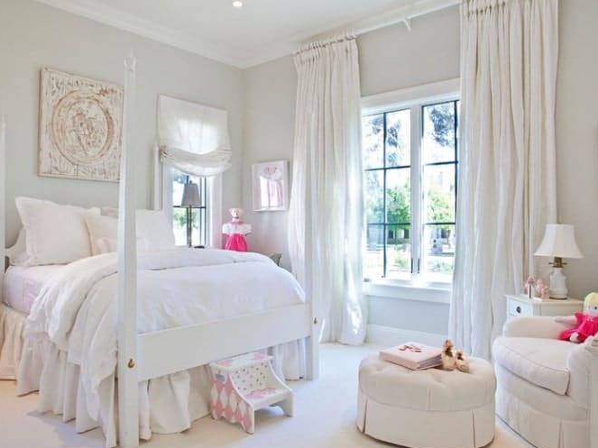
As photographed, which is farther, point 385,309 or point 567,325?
point 385,309

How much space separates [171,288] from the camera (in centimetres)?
244

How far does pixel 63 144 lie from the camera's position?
3.80 metres

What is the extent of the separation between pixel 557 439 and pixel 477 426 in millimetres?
328

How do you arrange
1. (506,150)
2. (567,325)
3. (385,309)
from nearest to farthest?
(567,325) < (506,150) < (385,309)

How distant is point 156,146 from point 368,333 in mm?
2614

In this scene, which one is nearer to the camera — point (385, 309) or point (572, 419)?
point (572, 419)

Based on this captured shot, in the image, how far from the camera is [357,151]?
13.9ft

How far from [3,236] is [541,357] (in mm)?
3527

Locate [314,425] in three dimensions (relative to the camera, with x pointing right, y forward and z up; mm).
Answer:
(78, 2429, -1035)

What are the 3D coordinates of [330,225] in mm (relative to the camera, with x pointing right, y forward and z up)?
(287, 4321, -16)

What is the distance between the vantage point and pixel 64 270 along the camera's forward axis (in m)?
2.63

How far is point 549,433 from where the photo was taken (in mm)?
2100

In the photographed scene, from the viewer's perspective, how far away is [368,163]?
4.33 metres

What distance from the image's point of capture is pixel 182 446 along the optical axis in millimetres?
2199

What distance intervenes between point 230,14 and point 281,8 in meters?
0.48

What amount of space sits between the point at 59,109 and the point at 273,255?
7.46 ft

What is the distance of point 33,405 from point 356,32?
12.3 ft

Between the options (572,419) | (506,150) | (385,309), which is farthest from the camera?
(385,309)

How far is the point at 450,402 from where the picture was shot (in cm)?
211

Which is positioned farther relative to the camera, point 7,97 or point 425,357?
point 7,97

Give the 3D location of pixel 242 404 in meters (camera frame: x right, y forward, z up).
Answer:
(-0.28, 2.37, -0.90)

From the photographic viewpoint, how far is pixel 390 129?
13.8 feet
